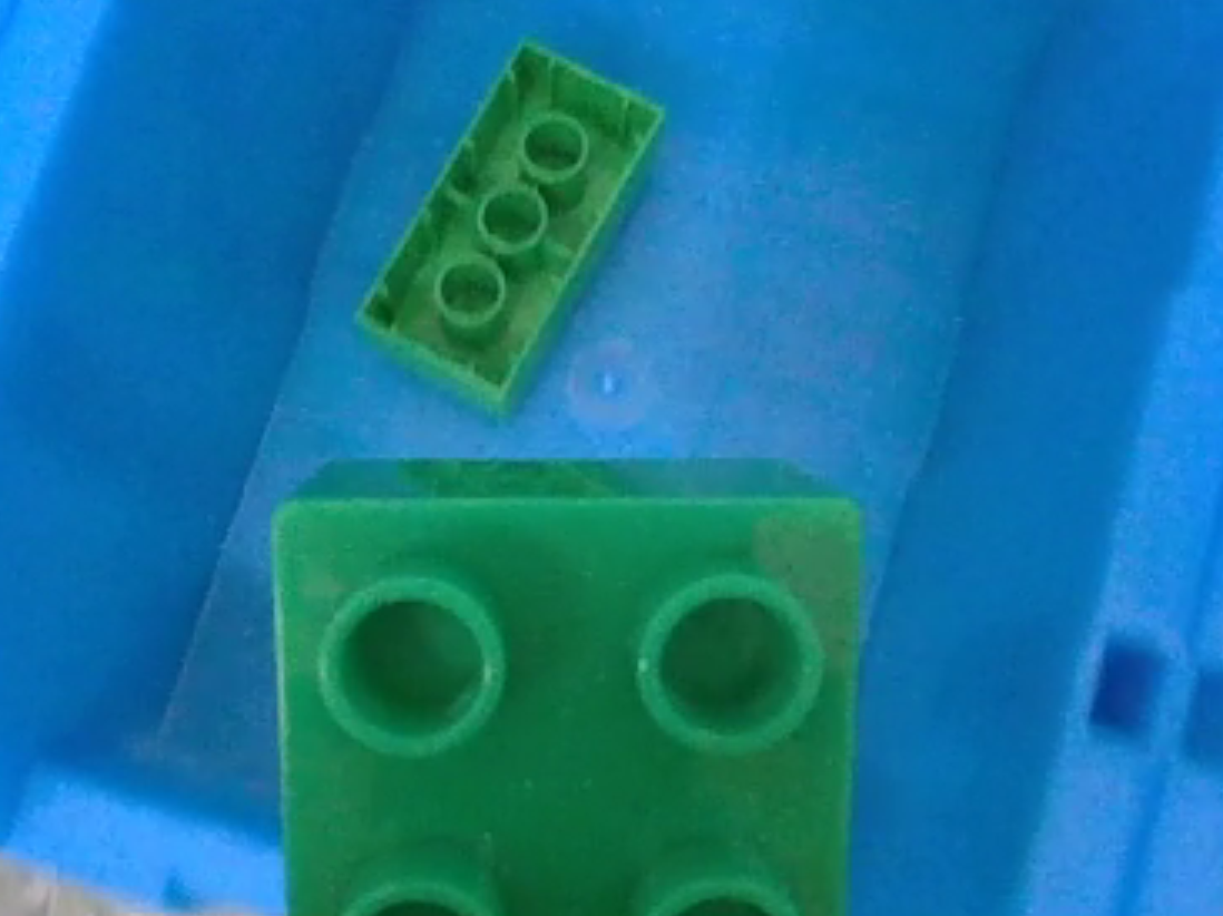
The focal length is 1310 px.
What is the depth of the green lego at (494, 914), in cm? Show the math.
Actual size ~ 3.1 cm
Opposite edges: (292, 914), (840, 914)
Size in the image = 840 - 292 = 548 px
Depth = focal length * actual size / size in the image = 1310 * 3.1 / 548 = 7.4 cm
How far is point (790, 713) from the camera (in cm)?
6.9
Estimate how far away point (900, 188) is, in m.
0.265
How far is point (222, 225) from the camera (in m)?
0.213
